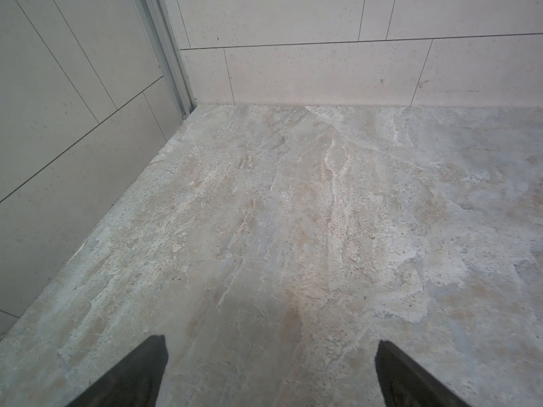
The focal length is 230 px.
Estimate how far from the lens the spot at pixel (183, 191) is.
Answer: 0.28 metres
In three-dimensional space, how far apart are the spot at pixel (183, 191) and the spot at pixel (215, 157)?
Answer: 0.07 metres
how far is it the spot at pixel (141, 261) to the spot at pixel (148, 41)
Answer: 0.35 metres
